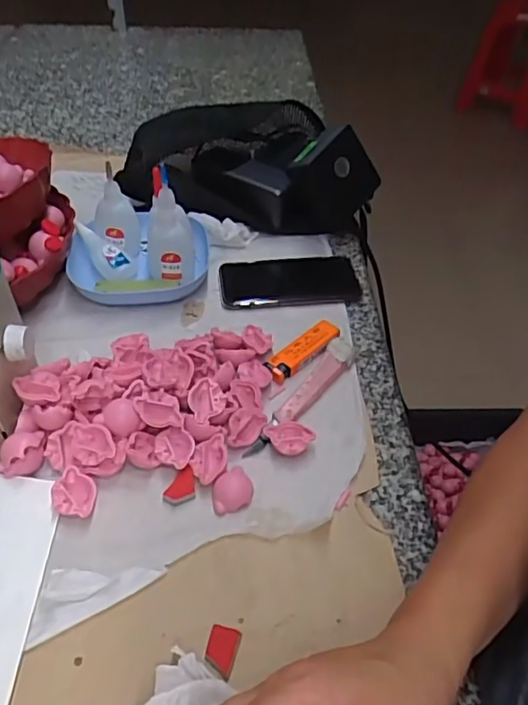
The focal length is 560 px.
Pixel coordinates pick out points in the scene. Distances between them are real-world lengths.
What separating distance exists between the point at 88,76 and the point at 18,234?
0.64 m

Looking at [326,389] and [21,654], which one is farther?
[326,389]

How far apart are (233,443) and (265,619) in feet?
0.41

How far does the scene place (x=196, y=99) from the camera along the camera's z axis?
0.99 meters

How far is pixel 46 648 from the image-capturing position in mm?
326

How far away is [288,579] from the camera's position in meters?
0.36

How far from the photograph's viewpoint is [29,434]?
40.3 centimetres

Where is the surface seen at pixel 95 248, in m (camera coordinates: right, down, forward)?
(-0.172, -0.106, 0.575)

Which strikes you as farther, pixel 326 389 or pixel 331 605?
pixel 326 389

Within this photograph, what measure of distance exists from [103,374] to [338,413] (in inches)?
7.38

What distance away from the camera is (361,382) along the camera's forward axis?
19.06 inches

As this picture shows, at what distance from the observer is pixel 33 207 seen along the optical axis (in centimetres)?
52.7

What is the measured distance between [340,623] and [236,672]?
0.07m

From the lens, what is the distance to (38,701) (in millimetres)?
308

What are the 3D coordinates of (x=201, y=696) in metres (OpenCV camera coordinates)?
(-0.033, 0.179, 0.294)

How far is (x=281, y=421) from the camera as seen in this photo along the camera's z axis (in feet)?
1.46

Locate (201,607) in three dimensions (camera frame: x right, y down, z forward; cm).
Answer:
(-3.9, 15.6, 34.7)

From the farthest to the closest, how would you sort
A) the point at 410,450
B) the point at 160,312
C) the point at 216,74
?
the point at 216,74 > the point at 160,312 > the point at 410,450

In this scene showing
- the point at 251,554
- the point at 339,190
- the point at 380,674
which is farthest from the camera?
the point at 339,190

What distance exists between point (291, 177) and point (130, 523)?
0.39 meters

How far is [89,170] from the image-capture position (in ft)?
2.46

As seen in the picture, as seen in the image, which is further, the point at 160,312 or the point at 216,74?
the point at 216,74

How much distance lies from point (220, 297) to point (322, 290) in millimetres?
101
